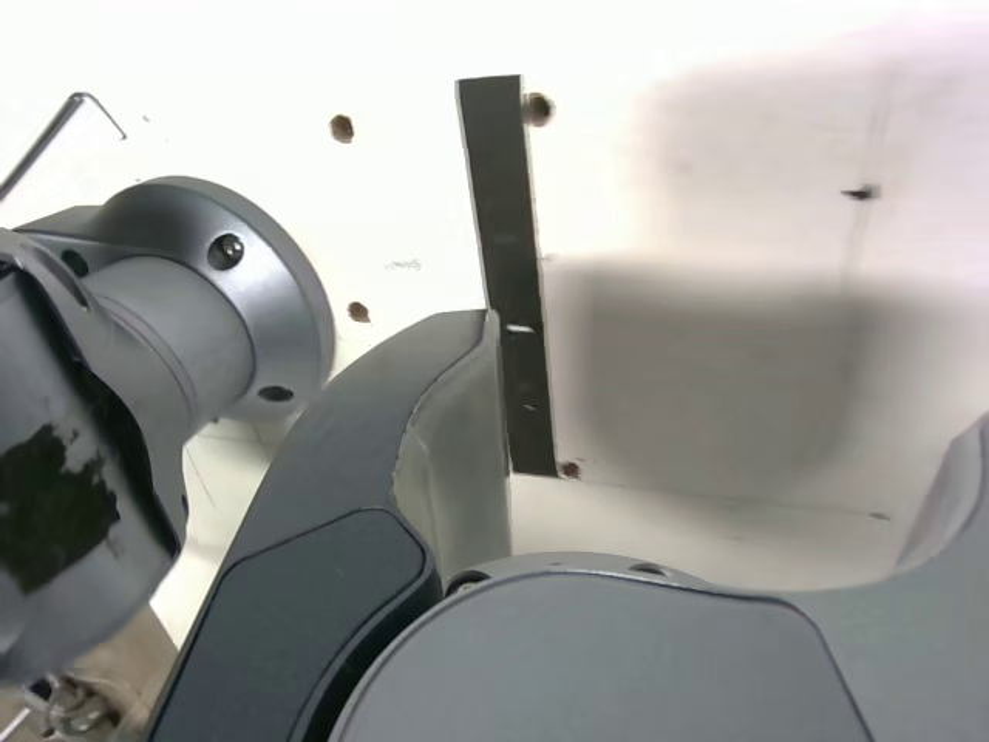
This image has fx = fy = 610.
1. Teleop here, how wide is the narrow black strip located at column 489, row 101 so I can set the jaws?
18 millimetres
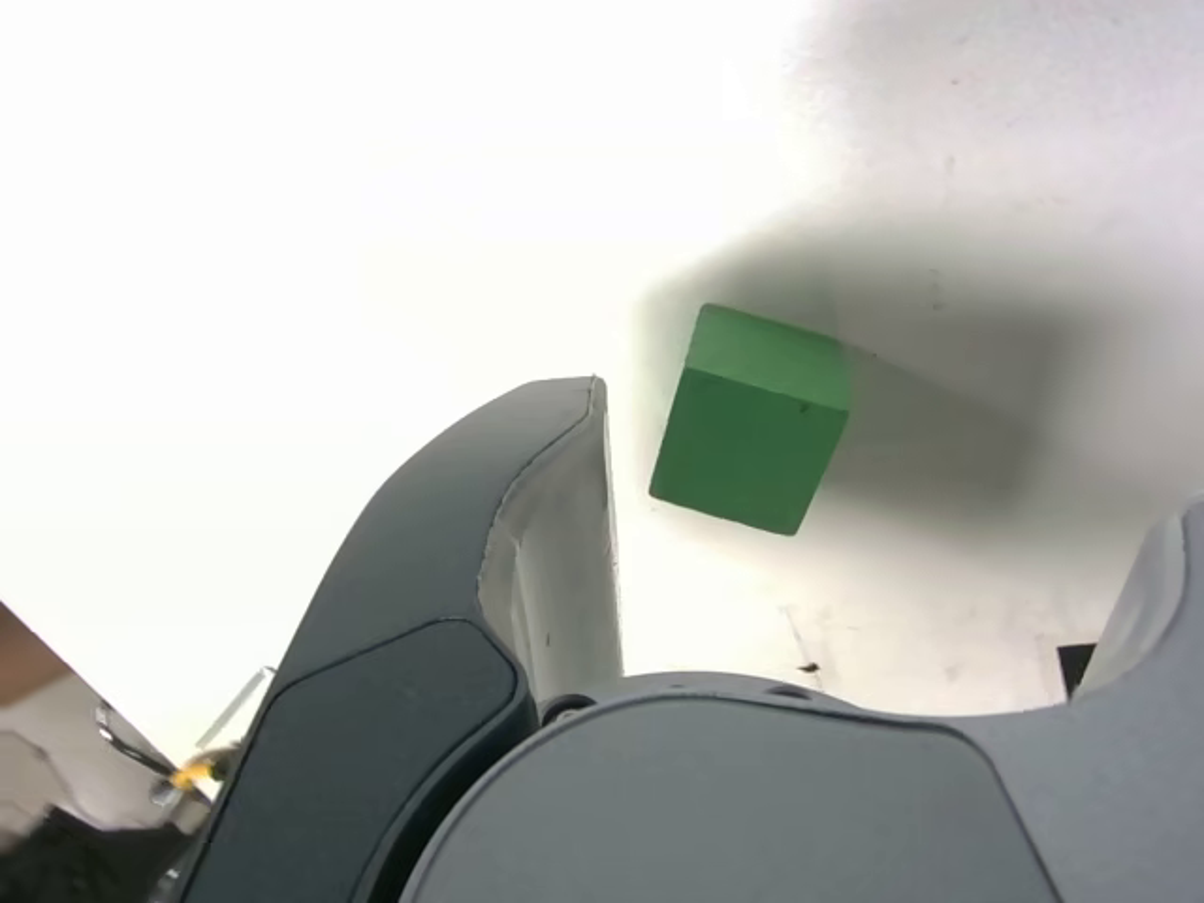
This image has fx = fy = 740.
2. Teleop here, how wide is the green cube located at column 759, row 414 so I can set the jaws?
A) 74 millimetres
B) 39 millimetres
B) 39 millimetres
